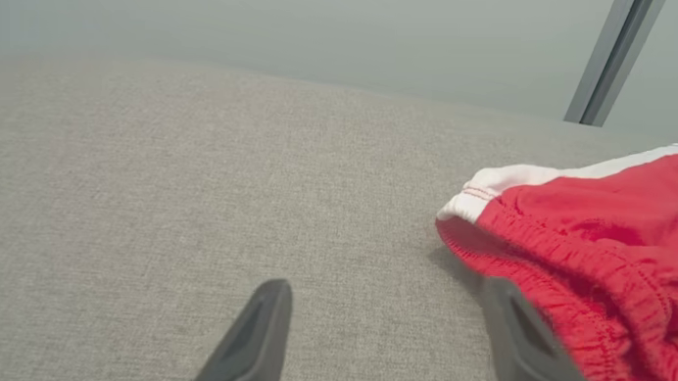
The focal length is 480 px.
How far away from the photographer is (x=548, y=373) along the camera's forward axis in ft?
0.23

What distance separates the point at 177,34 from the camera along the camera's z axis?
0.70 metres

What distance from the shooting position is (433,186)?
11.34 inches

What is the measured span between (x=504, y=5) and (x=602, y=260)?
571 mm

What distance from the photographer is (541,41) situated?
68.1cm

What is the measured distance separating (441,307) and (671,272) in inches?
3.61

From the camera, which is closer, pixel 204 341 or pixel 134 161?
pixel 204 341

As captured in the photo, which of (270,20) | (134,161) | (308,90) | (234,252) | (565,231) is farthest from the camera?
(270,20)

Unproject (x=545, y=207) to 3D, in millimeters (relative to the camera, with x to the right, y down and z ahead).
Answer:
(95, 7, 217)

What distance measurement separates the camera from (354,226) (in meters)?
0.25

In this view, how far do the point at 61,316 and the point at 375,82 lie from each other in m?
0.59

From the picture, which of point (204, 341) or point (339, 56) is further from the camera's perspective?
point (339, 56)

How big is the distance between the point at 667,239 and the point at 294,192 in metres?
0.20

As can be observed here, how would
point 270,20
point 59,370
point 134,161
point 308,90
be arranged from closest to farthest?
point 59,370
point 134,161
point 308,90
point 270,20

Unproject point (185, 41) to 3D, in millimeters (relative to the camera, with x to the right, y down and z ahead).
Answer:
(-202, -195, 699)

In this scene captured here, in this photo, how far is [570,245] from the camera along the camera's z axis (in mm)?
184

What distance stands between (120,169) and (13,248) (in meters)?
0.07

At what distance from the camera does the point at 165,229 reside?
0.775 ft

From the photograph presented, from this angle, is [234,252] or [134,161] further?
[134,161]

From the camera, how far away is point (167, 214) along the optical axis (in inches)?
9.70

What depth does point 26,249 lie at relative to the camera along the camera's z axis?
0.726ft

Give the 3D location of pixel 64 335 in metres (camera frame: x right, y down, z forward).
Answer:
(-0.103, 0.054, 0.185)

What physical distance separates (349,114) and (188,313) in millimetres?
221
